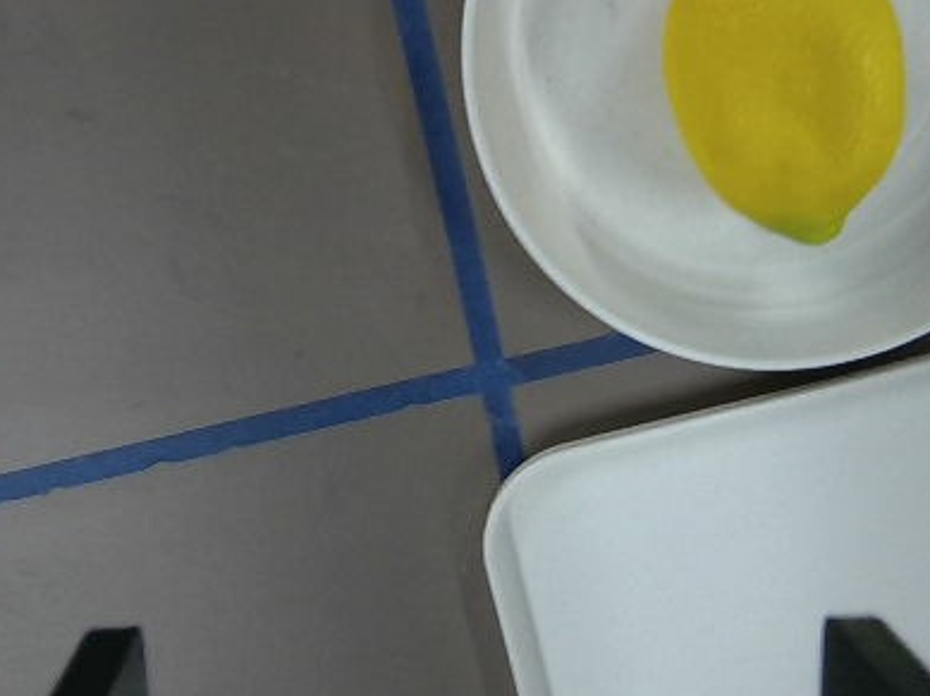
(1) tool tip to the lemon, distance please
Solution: 19.2 centimetres
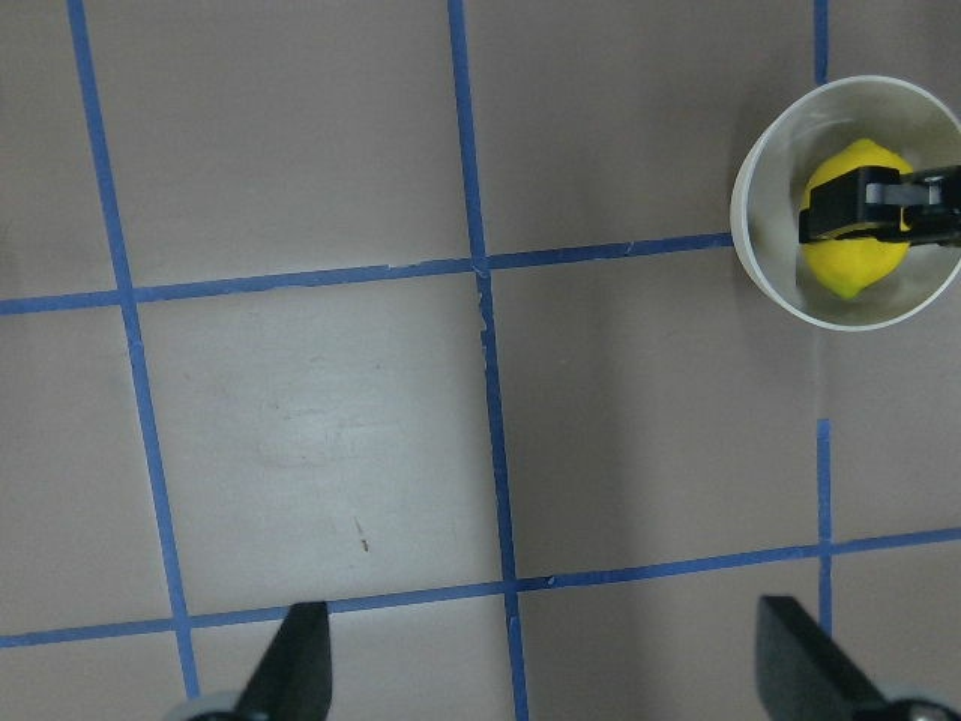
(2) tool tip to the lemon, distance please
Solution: 37.9 centimetres
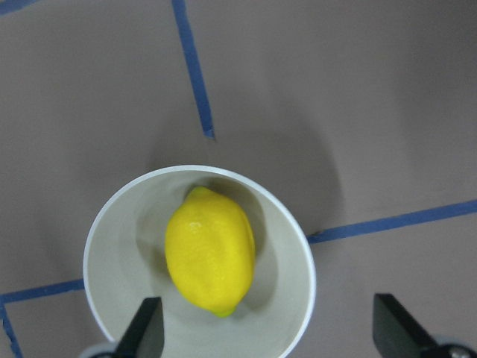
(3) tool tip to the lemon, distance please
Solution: 8.4 centimetres
